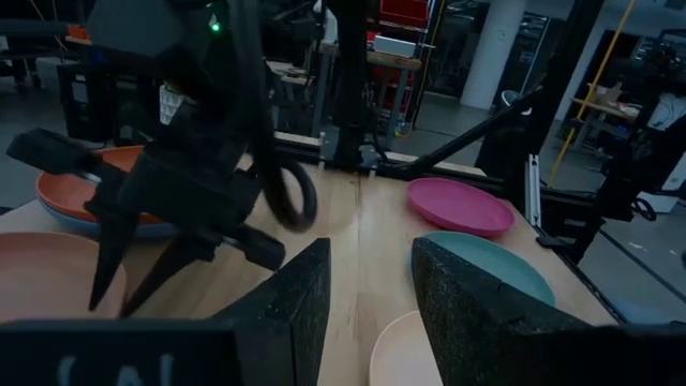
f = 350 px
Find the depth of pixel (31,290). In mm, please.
286 mm
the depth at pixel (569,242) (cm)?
76.2 cm
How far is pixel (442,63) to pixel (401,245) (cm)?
491.4 cm
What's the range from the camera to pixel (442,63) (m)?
4.832 m
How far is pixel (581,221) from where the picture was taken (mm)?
750 mm
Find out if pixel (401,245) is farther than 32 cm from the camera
Yes
